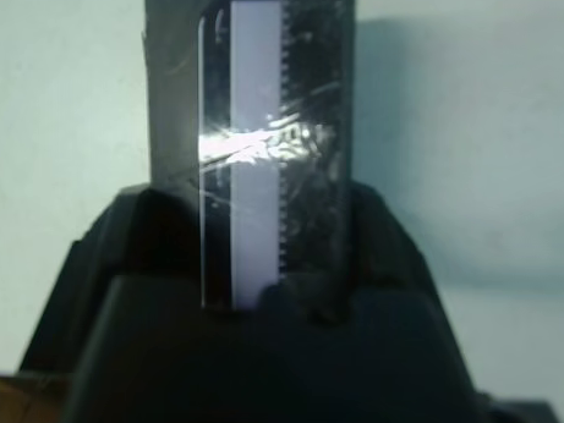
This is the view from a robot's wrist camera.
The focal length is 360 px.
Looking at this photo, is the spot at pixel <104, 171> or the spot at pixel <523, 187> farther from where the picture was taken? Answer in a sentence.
The spot at pixel <104, 171> is farther.
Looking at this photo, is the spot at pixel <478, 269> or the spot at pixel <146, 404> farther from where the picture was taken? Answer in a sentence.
The spot at pixel <478, 269> is farther.
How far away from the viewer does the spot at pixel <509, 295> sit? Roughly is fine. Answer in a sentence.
It's 123 mm away.
